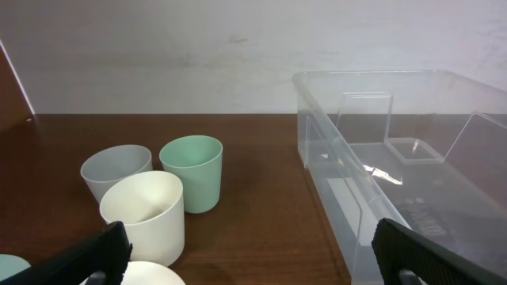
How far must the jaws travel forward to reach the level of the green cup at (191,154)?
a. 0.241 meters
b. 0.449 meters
a. 0.241 meters

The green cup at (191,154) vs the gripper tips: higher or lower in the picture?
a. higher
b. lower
a. higher

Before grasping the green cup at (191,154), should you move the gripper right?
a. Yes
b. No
b. No

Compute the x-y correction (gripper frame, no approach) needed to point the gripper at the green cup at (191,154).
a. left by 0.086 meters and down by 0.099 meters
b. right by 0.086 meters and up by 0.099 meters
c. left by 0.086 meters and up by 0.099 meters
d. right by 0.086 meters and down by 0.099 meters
a. left by 0.086 meters and down by 0.099 meters

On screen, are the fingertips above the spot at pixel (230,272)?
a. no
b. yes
b. yes

